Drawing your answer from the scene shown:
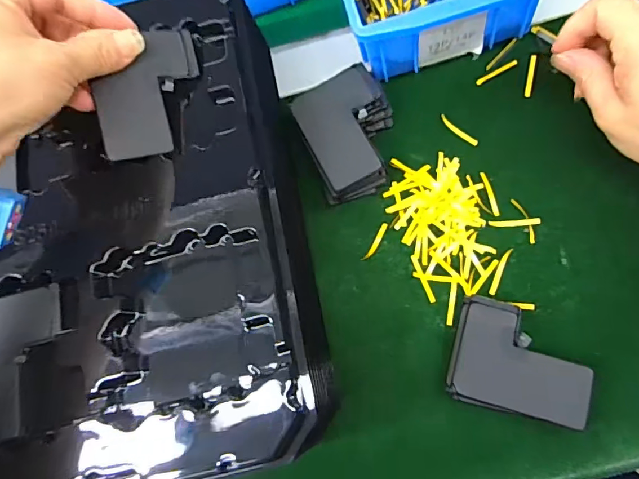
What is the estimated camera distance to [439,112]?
31.5cm

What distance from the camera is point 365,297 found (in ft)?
0.98

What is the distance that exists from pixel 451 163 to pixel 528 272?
9.2 cm

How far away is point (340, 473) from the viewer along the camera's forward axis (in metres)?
0.28

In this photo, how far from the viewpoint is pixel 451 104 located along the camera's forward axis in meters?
0.31

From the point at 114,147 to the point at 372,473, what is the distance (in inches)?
9.74

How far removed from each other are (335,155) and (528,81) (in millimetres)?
153

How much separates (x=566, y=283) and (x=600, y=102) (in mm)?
114

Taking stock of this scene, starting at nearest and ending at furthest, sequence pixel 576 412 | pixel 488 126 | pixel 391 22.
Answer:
pixel 576 412 → pixel 391 22 → pixel 488 126

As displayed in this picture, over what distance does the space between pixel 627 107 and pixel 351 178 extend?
167mm

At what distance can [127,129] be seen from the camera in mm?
280

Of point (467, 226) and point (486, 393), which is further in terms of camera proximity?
point (467, 226)

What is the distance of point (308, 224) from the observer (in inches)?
12.67

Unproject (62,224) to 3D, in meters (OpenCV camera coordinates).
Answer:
(-0.163, -0.010, 0.316)

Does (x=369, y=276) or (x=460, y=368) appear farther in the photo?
(x=369, y=276)

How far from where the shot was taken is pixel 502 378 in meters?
0.25

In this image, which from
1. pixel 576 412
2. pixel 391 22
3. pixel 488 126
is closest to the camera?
pixel 576 412

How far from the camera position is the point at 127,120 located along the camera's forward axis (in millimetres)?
280

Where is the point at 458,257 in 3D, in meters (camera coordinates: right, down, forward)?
(0.094, 0.012, 0.288)

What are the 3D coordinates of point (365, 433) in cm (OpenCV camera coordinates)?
(3.1, 12.1, 28.1)

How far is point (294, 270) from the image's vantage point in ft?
1.04

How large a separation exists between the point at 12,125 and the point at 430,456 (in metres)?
0.28

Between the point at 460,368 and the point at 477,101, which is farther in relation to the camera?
the point at 477,101
